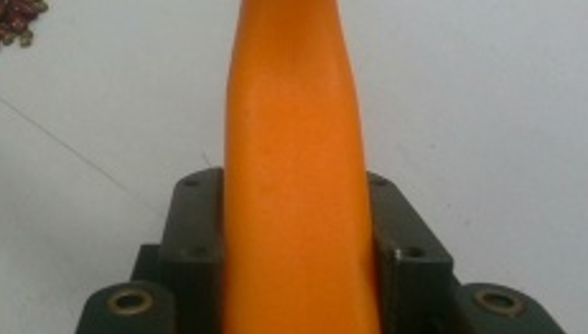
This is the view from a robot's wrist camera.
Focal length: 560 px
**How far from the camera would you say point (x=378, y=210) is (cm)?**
9.2 cm

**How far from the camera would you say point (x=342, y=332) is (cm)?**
7.7 cm

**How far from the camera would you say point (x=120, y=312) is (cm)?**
6.7 cm

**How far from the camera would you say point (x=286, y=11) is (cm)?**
10.6 cm

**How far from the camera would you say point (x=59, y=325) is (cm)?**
17.0 cm

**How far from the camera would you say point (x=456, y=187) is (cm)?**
22.9 cm

